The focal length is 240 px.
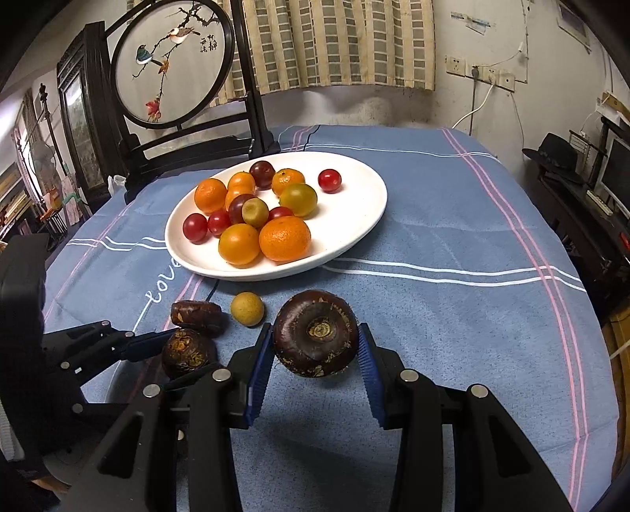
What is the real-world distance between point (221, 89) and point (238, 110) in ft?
0.649

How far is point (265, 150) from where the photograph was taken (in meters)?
0.404

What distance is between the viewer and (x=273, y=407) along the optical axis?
135mm

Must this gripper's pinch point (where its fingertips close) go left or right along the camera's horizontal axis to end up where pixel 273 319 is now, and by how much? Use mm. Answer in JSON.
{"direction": "left", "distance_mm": 35}

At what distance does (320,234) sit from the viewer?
243 mm

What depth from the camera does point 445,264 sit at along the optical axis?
0.201 metres

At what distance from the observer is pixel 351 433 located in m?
0.119

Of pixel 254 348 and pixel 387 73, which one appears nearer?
pixel 254 348

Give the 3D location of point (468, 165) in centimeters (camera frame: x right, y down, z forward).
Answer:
(26.1, -17.5, 33.1)

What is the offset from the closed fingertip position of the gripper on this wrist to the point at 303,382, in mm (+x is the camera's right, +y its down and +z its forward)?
(-10, 39, 18)

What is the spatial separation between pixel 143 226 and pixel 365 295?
1.181 ft

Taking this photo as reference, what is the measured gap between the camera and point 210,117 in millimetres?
957

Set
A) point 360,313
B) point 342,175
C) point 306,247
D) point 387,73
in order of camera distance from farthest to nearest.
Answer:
point 387,73 → point 342,175 → point 306,247 → point 360,313

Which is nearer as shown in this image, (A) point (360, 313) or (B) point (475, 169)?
(A) point (360, 313)

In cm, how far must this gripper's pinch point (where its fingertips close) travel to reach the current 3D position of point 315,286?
7.6

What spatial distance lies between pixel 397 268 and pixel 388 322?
0.056 metres

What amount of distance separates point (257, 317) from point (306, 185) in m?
0.149

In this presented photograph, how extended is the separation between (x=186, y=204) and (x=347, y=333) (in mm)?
279

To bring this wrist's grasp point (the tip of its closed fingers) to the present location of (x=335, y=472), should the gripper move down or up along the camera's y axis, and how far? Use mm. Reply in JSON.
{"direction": "down", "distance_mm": 81}

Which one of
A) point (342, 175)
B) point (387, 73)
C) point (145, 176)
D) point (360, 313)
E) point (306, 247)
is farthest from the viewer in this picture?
point (387, 73)

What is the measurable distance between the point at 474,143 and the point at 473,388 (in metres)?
0.545

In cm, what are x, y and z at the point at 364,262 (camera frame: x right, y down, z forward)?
(4.3, -0.5, 21.5)

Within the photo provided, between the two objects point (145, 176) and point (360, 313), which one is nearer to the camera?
point (360, 313)

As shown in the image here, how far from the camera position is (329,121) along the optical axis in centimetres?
93.9

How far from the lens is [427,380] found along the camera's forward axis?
7.2 centimetres

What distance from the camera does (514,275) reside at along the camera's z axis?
17.2 centimetres

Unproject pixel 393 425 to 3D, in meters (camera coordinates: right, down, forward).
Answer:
(0.025, 0.052, 0.065)
